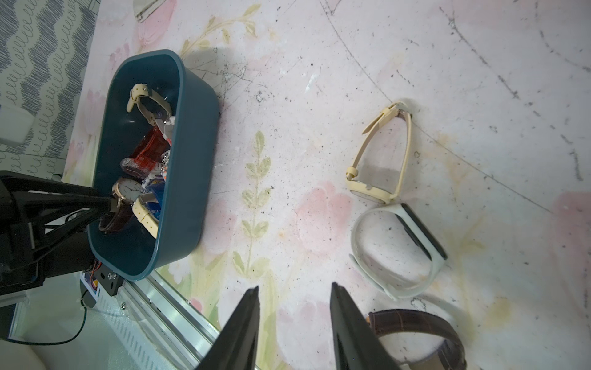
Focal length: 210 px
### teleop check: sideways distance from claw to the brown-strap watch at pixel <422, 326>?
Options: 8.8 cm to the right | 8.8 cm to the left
8.8 cm to the right

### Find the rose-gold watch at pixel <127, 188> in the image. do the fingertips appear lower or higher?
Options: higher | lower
lower

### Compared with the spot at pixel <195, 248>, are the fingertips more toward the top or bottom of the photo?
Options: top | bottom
bottom

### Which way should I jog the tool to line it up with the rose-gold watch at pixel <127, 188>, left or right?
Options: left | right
left

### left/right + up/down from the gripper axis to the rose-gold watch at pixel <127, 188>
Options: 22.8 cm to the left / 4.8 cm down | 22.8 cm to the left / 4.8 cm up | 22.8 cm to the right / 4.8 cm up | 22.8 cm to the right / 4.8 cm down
22.8 cm to the left / 4.8 cm down

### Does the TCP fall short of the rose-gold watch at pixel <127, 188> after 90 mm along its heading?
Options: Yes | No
Yes

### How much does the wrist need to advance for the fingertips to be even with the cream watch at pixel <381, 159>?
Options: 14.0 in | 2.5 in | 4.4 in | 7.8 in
4.4 in

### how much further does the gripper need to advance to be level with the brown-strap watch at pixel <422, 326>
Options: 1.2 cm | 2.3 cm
2.3 cm

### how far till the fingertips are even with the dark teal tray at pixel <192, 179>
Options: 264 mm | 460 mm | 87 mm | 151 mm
151 mm

